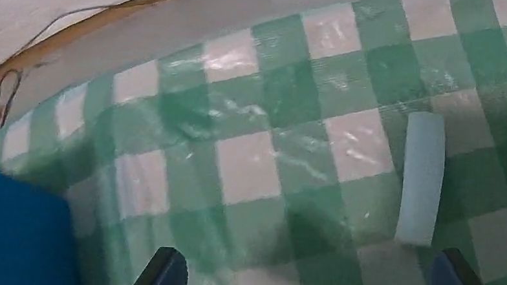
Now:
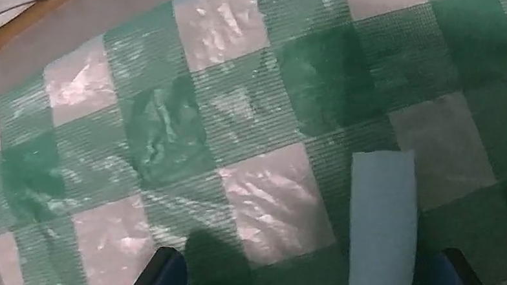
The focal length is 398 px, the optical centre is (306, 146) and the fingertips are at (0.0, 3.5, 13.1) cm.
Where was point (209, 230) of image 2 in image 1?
[314, 157]
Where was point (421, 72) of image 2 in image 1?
[451, 74]
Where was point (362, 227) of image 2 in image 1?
[412, 157]
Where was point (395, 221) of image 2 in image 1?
[432, 155]
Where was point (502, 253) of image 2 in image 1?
[497, 190]
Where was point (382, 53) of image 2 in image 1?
[428, 61]
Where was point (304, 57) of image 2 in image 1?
[381, 58]
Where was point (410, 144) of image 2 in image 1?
[442, 113]
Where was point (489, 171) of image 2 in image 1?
[490, 137]
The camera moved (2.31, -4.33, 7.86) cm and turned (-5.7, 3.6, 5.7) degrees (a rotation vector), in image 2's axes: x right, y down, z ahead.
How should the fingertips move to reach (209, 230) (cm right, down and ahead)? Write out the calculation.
Same point in image 1: (314, 157)
Lens distortion: small
With the camera's turn undone = (314, 157) rotated by (5.7, -3.6, -5.7) degrees = (288, 118)
Disparity in y = 118 - 230 = -112 px
Pixels from centre = 118 - 146 = -28 px
Depth = (focal length × move down - pixels from centre × move ahead) / disparity = (398 × (-4.33) - (-28) × 7.86) / (-112) = (-1723.34 - (-220.08)) / (-112) = -1503.26 / (-112) = 13.4 cm
Right of the camera ≈ -3.4 cm
Down from the camera ≈ 2.9 cm
From the fingertips = (right, down, depth) - fingertips = (-3.4, 2.9, 13.4) - (0.0, 3.5, 13.1) = (-3.4, -0.6, 0.3) cm
If I closed now, would that point be between the fingertips? maybe
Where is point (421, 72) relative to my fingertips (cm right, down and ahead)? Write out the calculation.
Same point in image 1: (451, 74)
Lens distortion: too large to triangulate
Depth ≈ 13.2 cm
Right of the camera ≈ 4.0 cm
Down from the camera ≈ -2.6 cm
From the fingertips = (right, down, depth) - fingertips = (4.0, -2.6, 13.2) - (0.0, 3.5, 13.1) = (4.0, -6.1, 0.1) cm
If I closed now, would that point be between the fingertips? no
